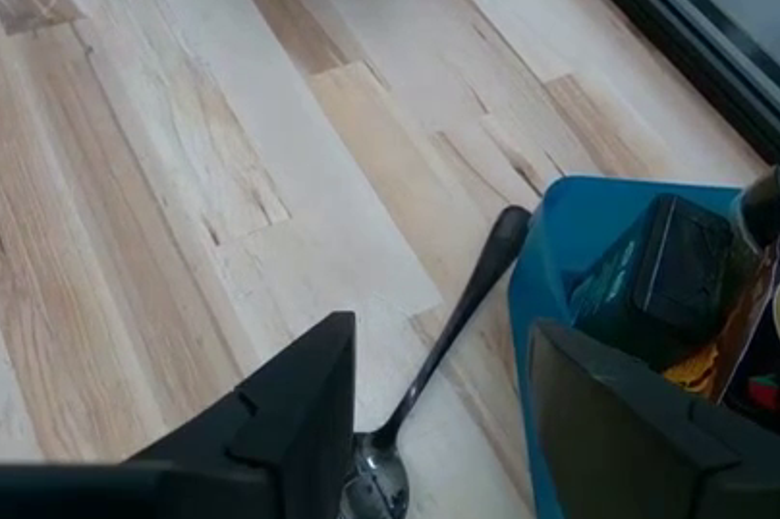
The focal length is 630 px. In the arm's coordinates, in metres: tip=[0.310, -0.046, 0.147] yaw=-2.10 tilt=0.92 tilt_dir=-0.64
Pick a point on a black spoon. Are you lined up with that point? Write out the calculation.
Black spoon: at (375, 494)
Where the gripper would land if lowered vertically: (356, 488)
Gap right in the image ≈ 0.007 m
Gap up in the image ≈ -0.002 m
Image right, in the arm's axes = (cos(yaw), sin(yaw)) = (cos(-2.10), sin(-2.10)) = (-0.505, -0.863)
Image up, in the arm's axes = (-sin(yaw), cos(yaw)) = (0.863, -0.505)
Move = gap right × image right + gap up × image up = 0.007 × (-0.505, -0.863) + (-0.002) × (0.863, -0.505) = (-0.005, -0.005) m
Goal = tip + move = (0.310, -0.046) + (-0.005, -0.005) = (0.305, -0.051) m
Distance to move = √((-0.005)² + (-0.005)²) = 0.007 m
Lined up (within 0.02 m)? 0.007 < 0.02, so yes
